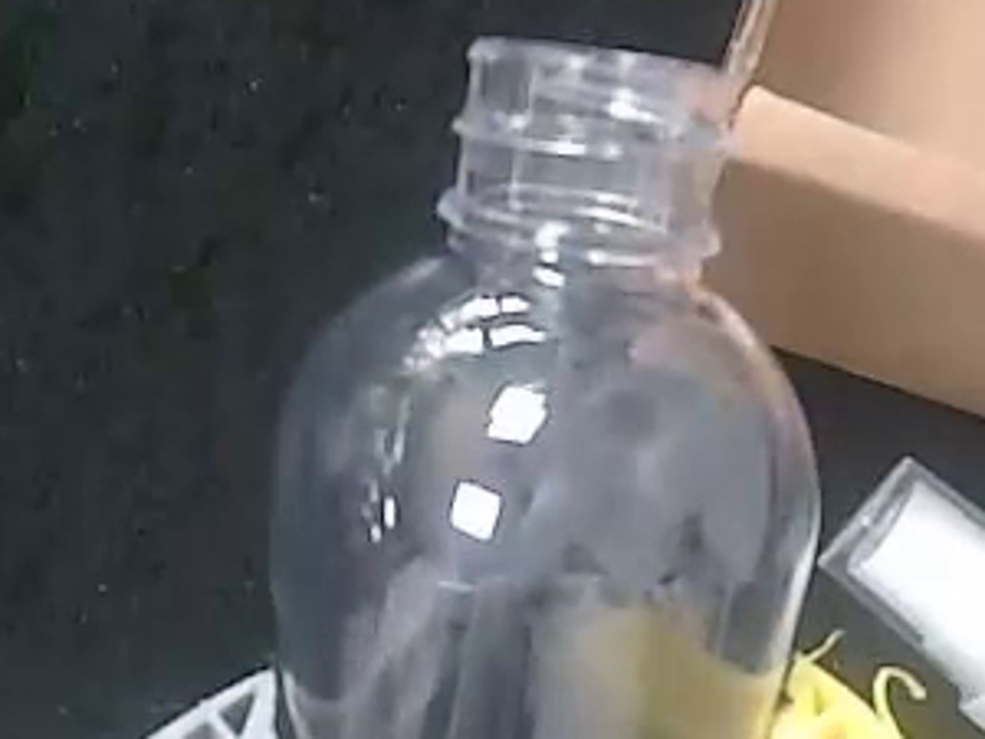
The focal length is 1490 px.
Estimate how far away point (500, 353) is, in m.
0.107
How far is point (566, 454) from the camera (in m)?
0.103
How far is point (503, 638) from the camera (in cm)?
10.5
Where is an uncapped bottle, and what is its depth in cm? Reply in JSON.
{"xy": [549, 395], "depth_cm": 10.4}
